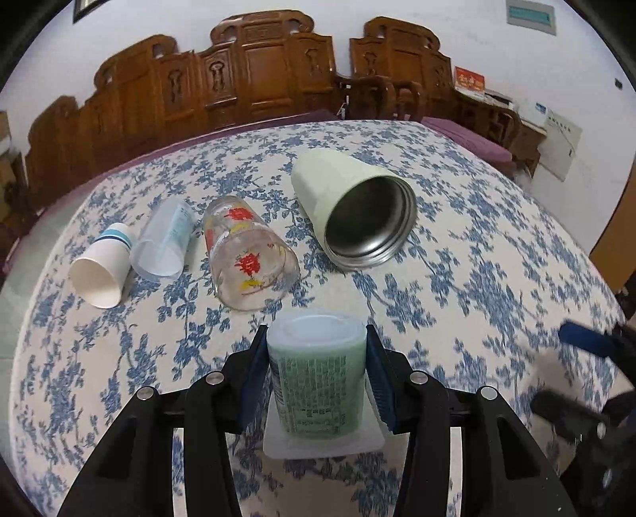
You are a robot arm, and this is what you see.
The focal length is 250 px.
farther of the point at (280, 454) and the point at (213, 382) ... The point at (280, 454).
nearest pick (the point at (172, 347), the point at (275, 438)) ... The point at (275, 438).
which farther the point at (211, 256) vs the point at (154, 177) ... The point at (154, 177).
camera range to the point at (196, 183) ... 36cm.
